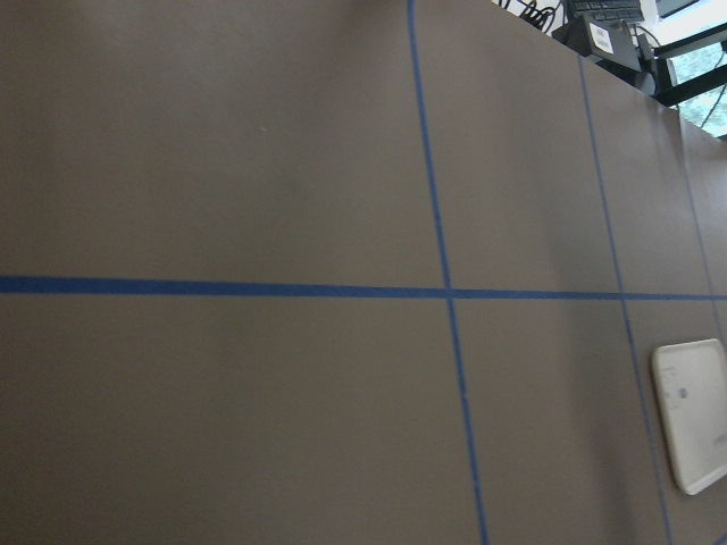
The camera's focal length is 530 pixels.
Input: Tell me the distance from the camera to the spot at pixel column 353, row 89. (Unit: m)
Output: 0.51
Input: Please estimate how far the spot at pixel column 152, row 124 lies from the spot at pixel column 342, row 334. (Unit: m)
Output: 0.22
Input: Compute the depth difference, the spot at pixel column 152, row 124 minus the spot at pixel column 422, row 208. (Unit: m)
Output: -0.17
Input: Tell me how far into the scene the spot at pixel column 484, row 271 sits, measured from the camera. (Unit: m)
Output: 0.59
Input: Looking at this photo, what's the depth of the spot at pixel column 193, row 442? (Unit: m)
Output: 0.36
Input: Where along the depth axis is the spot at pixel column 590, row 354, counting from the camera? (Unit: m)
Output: 0.71
